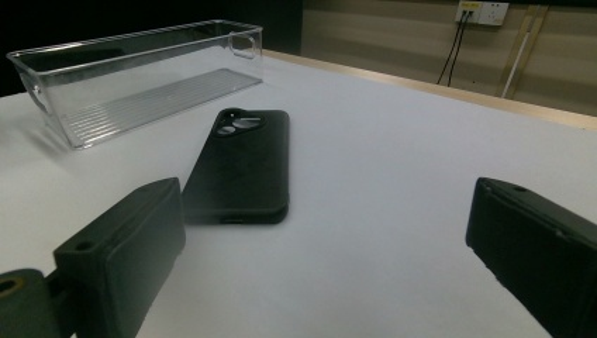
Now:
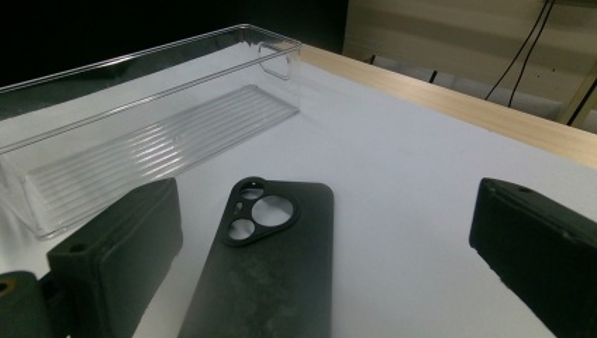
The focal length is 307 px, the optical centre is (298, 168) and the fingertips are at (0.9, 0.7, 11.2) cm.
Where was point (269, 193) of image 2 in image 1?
[244, 116]
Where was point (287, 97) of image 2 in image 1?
[253, 72]
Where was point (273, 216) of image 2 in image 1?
[247, 124]
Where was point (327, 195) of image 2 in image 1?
[284, 114]
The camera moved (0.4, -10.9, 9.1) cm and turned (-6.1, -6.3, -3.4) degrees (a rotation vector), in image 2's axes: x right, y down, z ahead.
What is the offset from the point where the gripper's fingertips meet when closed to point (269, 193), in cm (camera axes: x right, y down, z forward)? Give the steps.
Match in image 1: (244, 116)
Lens distortion: small
Corrected for the turn = (244, 116) rotated by (6.1, 6.3, 3.4) degrees = (282, 80)
Disparity in y = 80 - 193 = -113 px
Pixels from centre = 80 - 168 = -88 px
Depth = (focal length · move down - pixels from centre · move ahead) / disparity = (307 · (-10.9) - (-88) · 9.1) / (-113) = (-3346.3 - (-800.8)) / (-113) = -2545.5 / (-113) = 22.5 cm
Right of the camera = (x - centre x) · depth / focal length = (269 - 298) · 22.5 / 307 = -2.1 cm
Down from the camera = (y - centre y) · depth / focal length = (193 - 168) · 22.5 / 307 = 1.8 cm
From the fingertips = (right, down, depth) - fingertips = (-2.1, 1.8, 22.5) - (0.9, 0.7, 11.2) = (-3.0, 1.1, 11.3) cm
Between the fingers? no
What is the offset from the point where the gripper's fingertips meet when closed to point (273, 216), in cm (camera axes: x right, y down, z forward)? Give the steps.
Match in image 1: (247, 124)
Lens distortion: small
Corrected for the turn = (247, 124) rotated by (6.1, 6.3, 3.4) degrees = (284, 89)
Disparity in y = 89 - 216 = -127 px
Pixels from centre = 89 - 168 = -79 px
Depth = (focal length · move down - pixels from centre · move ahead) / disparity = (307 · (-10.9) - (-79) · 9.1) / (-127) = (-3346.3 - (-718.9)) / (-127) = -2627.4 / (-127) = 20.7 cm
Right of the camera = (x - centre x) · depth / focal length = (273 - 298) · 20.7 / 307 = -1.7 cm
Down from the camera = (y - centre y) · depth / focal length = (216 - 168) · 20.7 / 307 = 3.2 cm
From the fingertips = (right, down, depth) - fingertips = (-1.7, 3.2, 20.7) - (0.9, 0.7, 11.2) = (-2.6, 2.5, 9.5) cm
Between the fingers? no
